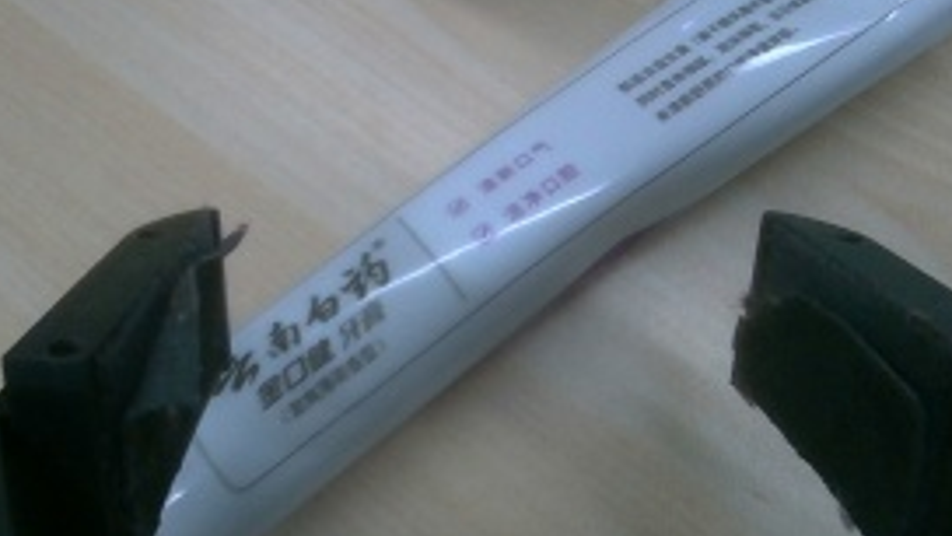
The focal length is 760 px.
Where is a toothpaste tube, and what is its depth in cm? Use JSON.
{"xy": [586, 187], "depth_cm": 12.1}
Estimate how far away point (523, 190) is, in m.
0.122
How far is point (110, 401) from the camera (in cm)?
6.5
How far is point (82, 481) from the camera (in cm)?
6.5
